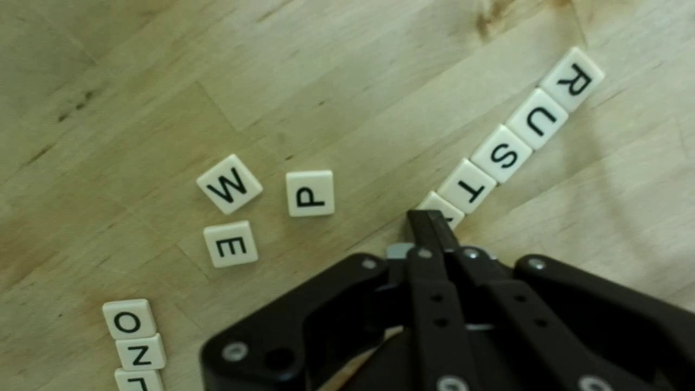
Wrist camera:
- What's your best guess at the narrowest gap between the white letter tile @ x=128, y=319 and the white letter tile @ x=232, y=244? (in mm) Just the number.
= 36
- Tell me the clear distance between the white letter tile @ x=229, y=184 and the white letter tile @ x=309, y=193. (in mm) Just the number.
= 10
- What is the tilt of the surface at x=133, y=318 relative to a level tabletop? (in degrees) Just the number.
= 1
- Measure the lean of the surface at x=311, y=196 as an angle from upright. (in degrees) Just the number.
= 88
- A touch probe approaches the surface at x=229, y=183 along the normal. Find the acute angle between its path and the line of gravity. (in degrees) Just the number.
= 0
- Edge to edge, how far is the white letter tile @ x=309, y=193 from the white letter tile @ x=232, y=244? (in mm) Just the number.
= 17
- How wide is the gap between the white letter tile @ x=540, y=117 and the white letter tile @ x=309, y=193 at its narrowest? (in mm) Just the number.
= 72
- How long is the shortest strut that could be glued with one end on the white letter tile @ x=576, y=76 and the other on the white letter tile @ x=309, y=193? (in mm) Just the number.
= 87
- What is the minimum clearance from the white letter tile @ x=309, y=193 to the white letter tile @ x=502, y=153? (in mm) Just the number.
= 57
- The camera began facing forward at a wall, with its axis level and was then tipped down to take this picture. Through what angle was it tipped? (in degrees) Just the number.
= 66
